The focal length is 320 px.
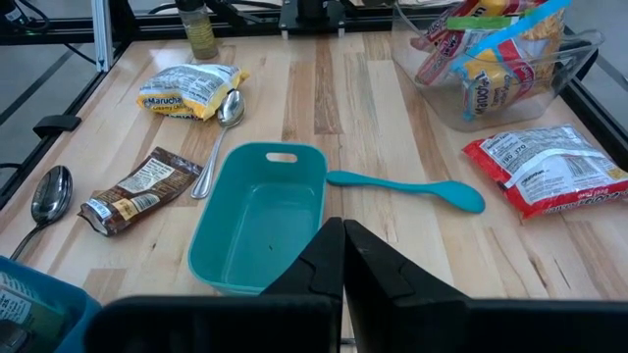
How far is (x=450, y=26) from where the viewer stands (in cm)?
36.3

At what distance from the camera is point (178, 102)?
450mm

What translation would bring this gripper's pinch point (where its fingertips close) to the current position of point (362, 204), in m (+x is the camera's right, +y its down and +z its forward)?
(0.044, 0.011, 0.244)

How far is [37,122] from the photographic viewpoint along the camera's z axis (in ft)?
1.620

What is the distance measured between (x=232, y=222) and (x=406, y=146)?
0.234 m

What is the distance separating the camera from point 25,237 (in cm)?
33.9

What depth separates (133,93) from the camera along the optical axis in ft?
1.681

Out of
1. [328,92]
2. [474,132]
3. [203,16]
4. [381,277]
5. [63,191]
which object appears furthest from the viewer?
[203,16]

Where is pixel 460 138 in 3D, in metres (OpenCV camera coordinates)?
(0.191, -0.051, 0.413)

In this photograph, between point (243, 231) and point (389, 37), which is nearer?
point (243, 231)

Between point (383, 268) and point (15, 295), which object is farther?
point (15, 295)

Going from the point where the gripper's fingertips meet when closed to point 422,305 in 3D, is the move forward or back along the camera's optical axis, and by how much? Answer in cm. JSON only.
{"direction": "back", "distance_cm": 6.2}

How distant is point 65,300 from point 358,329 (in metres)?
0.283

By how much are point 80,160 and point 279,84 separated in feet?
0.972

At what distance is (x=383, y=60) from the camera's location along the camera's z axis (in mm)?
546

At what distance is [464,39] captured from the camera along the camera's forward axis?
14.32 inches

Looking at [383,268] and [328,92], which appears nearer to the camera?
[383,268]

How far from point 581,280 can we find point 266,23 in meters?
0.602

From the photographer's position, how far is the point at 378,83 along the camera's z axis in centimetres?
50.1

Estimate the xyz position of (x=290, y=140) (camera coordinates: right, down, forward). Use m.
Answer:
(-0.030, -0.050, 0.424)

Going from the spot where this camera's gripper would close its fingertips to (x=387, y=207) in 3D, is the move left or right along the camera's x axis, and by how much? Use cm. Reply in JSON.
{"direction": "right", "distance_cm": 7.0}

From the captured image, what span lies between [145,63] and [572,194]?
2.155ft

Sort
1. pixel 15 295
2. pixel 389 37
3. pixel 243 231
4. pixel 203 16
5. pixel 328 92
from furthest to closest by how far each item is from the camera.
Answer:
pixel 389 37 > pixel 203 16 > pixel 328 92 > pixel 243 231 > pixel 15 295

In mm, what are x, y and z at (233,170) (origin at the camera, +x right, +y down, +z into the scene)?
(-83, -8, 329)

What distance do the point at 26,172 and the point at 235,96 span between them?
0.284 metres

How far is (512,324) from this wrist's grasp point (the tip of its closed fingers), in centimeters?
7.5

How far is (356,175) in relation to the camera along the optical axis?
1.221 ft
